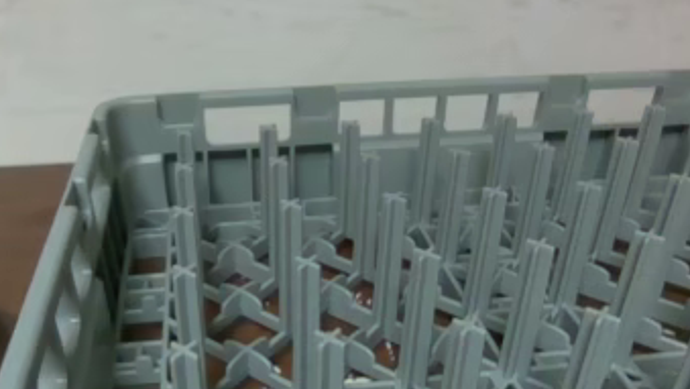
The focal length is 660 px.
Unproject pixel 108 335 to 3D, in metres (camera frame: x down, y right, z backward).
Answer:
(0.072, -0.122, -0.327)

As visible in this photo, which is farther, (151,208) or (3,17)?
(3,17)

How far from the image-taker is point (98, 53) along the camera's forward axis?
0.54 metres

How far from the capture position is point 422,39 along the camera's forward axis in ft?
1.92

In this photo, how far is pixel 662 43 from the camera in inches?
24.54

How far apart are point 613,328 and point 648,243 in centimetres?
7.5

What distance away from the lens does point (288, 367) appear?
33.8cm

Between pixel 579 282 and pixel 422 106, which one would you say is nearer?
pixel 579 282

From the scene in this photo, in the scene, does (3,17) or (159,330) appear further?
(3,17)

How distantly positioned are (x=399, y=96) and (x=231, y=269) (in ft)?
0.55

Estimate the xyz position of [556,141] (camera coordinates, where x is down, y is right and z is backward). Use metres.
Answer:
(-0.037, 0.150, -0.494)

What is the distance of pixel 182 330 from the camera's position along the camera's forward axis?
0.901ft

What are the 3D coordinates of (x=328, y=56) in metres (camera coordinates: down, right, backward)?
(-0.117, -0.015, -0.577)

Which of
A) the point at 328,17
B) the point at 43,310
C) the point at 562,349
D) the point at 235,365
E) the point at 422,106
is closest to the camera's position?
the point at 43,310

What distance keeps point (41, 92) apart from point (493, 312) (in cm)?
40.9

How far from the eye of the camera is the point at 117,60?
547 mm

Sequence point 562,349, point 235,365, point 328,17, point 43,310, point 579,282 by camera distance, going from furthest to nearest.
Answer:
1. point 328,17
2. point 579,282
3. point 562,349
4. point 235,365
5. point 43,310

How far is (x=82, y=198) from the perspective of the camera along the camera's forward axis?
319 millimetres

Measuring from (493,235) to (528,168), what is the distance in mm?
129

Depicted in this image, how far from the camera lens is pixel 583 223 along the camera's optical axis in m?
0.39

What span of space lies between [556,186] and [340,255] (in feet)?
0.54

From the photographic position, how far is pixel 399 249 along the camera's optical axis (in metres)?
0.36

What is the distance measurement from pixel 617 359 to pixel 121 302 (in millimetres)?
270
